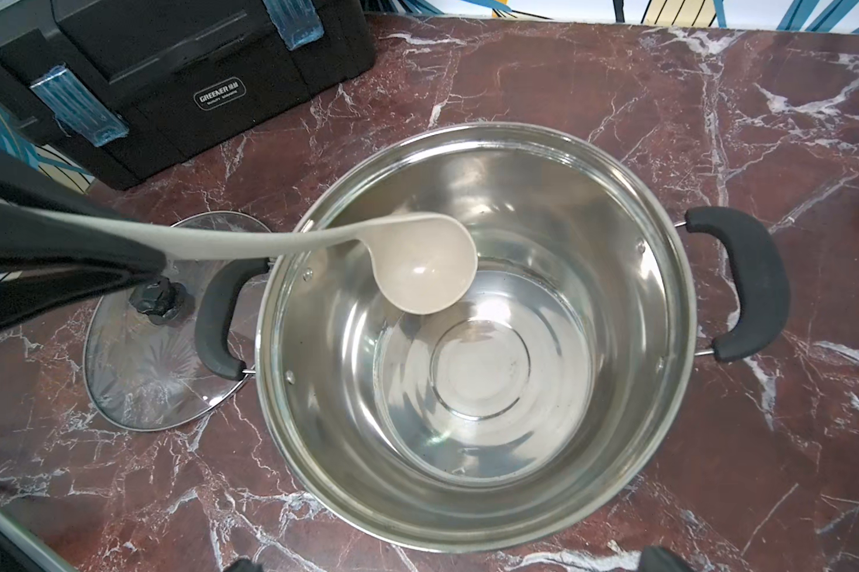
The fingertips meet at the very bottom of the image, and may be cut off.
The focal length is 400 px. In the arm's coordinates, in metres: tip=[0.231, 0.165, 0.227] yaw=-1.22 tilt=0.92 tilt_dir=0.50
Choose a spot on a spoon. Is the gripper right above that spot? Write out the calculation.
Spoon: at (420, 245)
Going straight down, the gripper lands at: (489, 557)
Offset right in the picture ~ -0.050 m
Offset up in the picture ~ 0.201 m
Picture right, in the arm's axes = (cos(yaw), sin(yaw)) = (cos(-1.22), sin(-1.22)) = (0.344, -0.939)
Picture up, in the arm's axes = (-sin(yaw), cos(yaw)) = (0.939, 0.344)
Move = offset right * picture right + offset up * picture up = -0.050 * (0.344, -0.939) + 0.201 * (0.939, 0.344) = (0.172, 0.116) m
Target = tip + move = (0.231, 0.165) + (0.172, 0.116) = (0.403, 0.281) m
Length of the move = sqrt(0.172**2 + 0.116**2) = 0.207 m
Lined up (within 0.02 m)? 0.207 >= 0.02, so no
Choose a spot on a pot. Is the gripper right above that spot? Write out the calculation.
Pot: at (463, 425)
Going straight down, the gripper lands at: (489, 557)
Offset right in the picture ~ -0.029 m
Offset up in the picture ~ 0.088 m
Picture right, in the arm's axes = (cos(yaw), sin(yaw)) = (cos(-1.22), sin(-1.22)) = (0.344, -0.939)
Picture up, in the arm's axes = (-sin(yaw), cos(yaw)) = (0.939, 0.344)
Move = offset right * picture right + offset up * picture up = -0.029 * (0.344, -0.939) + 0.088 * (0.939, 0.344) = (0.073, 0.058) m
Target = tip + move = (0.231, 0.165) + (0.073, 0.058) = (0.304, 0.223) m
Length of the move = sqrt(0.073**2 + 0.058**2) = 0.093 m
Lined up (within 0.02 m)? 0.093 >= 0.02, so no
